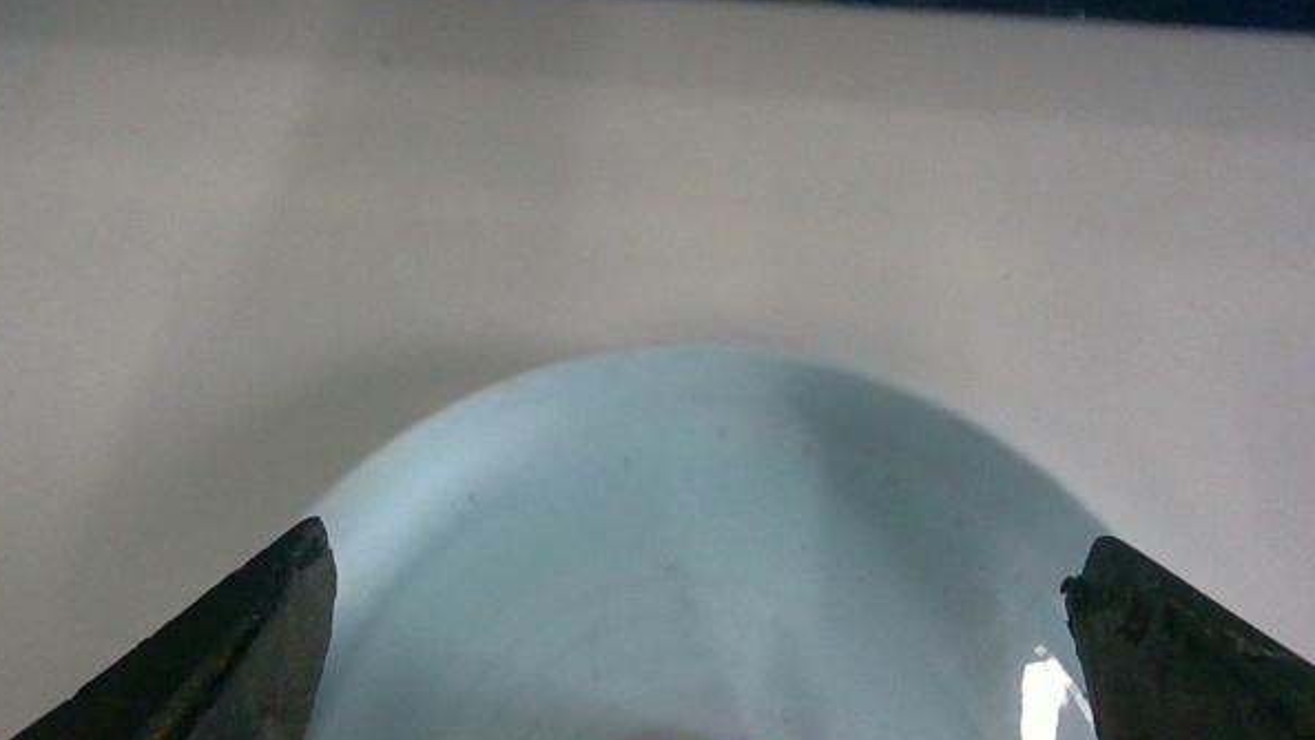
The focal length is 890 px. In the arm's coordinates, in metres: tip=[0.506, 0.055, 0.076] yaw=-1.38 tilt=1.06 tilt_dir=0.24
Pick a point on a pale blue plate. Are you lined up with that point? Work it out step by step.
Pale blue plate: pixel (678, 548)
Spot straight below the gripper: (707, 673)
Gap right in the picture ≈ -0.005 m
Gap up in the picture ≈ 0.023 m
Picture right, in the arm's axes = (cos(yaw), sin(yaw)) = (cos(-1.38), sin(-1.38)) = (0.190, -0.982)
Picture up, in the arm's axes = (-sin(yaw), cos(yaw)) = (0.982, 0.190)
Move = gap right × picture right + gap up × picture up = -0.005 × (0.190, -0.982) + 0.023 × (0.982, 0.190) = (0.022, 0.009) m
Target = tip + move = (0.506, 0.055) + (0.022, 0.009) = (0.528, 0.064) m
Distance to move = √(0.022² + 0.009²) = 0.024 m
Lined up (within 0.02 m)? 0.024 ≥ 0.02, so no
